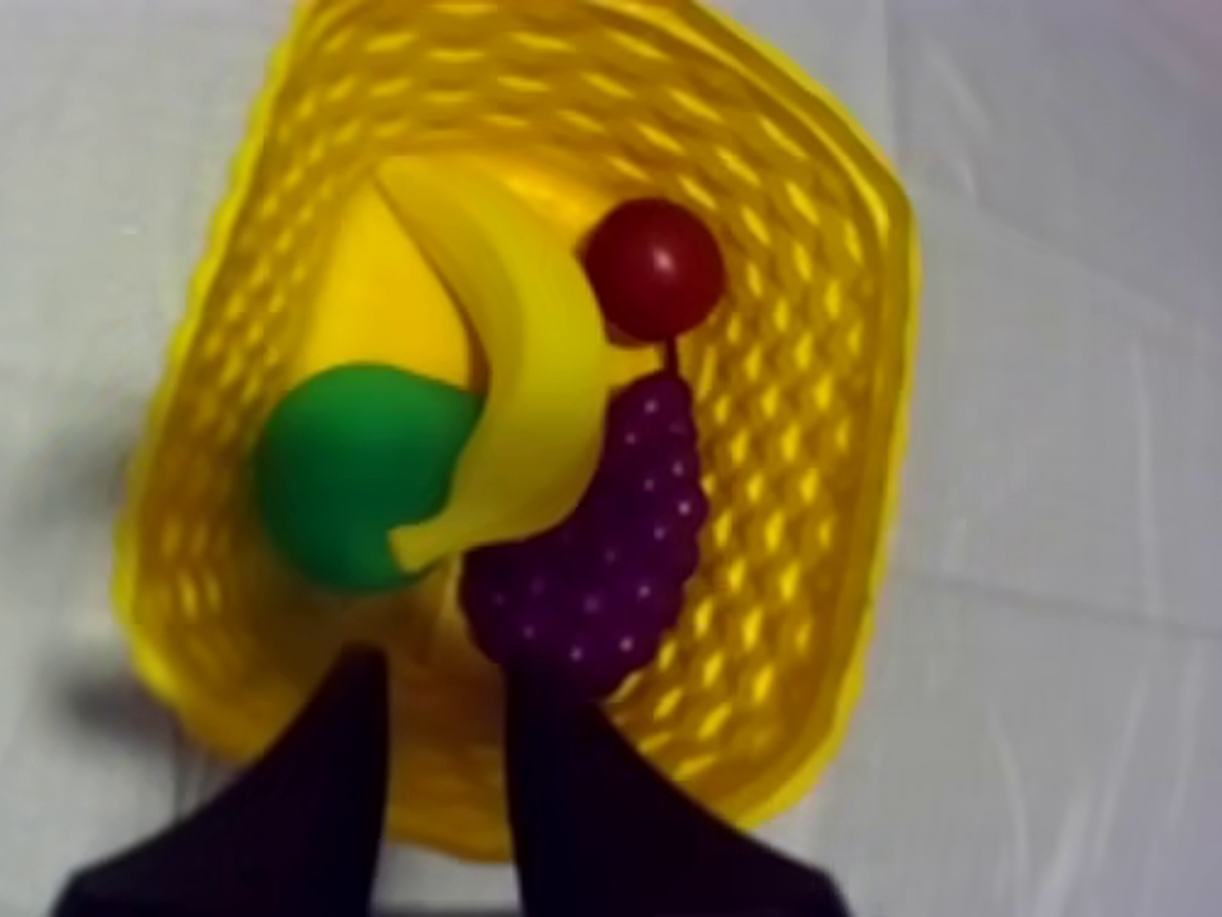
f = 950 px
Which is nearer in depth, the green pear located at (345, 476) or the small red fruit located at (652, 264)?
In this photo, of the green pear located at (345, 476) and the small red fruit located at (652, 264), the one closer to the camera is the green pear.
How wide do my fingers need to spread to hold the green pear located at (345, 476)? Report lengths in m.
The span of the green pear located at (345, 476) from edge to edge is 0.052 m.
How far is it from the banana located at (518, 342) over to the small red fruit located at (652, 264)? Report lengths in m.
Measured point to point, the banana located at (518, 342) and the small red fruit located at (652, 264) are 0.058 m apart.
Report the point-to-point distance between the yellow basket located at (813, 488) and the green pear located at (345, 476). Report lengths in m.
Taking depth into account, the yellow basket located at (813, 488) and the green pear located at (345, 476) are 0.130 m apart.
